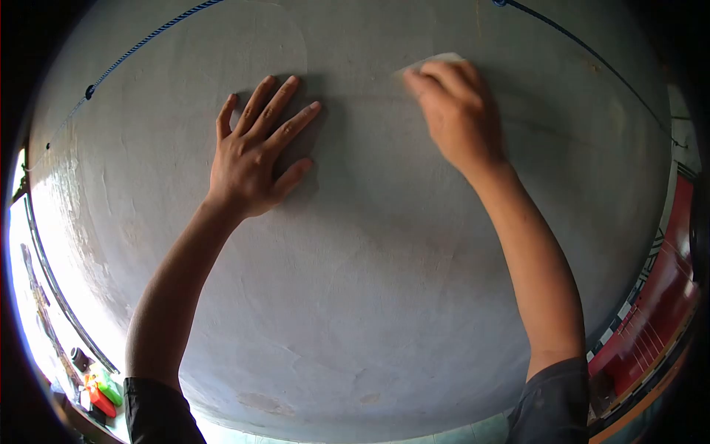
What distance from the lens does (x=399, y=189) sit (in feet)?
0.934

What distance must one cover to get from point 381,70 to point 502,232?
0.233 metres

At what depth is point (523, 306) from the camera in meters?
0.211

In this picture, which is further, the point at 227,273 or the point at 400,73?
the point at 227,273

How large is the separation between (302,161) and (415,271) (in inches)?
9.09

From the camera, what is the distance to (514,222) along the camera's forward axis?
7.86 inches

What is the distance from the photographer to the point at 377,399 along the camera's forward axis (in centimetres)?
57.9

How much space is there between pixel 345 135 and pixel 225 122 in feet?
0.488

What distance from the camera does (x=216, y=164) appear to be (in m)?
0.229

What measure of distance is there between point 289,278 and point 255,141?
21.1 cm

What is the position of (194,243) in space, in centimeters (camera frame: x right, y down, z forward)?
(-19.0, 1.5, 21.2)

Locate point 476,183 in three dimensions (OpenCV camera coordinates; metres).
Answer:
(0.130, -0.053, 0.226)

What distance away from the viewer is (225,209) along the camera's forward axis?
232 mm

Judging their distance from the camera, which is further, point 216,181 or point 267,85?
point 216,181

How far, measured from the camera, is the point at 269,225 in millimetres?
300

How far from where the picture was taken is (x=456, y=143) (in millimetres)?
207

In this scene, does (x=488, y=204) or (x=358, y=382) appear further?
(x=358, y=382)

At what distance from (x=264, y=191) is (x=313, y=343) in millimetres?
328

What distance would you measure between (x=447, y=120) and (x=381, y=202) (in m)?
0.135

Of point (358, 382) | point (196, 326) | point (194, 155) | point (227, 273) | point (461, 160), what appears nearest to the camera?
point (461, 160)

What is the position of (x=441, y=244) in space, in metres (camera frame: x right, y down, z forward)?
(0.123, 0.022, 0.328)

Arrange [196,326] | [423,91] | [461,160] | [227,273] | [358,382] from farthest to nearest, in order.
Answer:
[358,382] > [196,326] > [227,273] > [461,160] > [423,91]

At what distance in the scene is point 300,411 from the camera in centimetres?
63.3
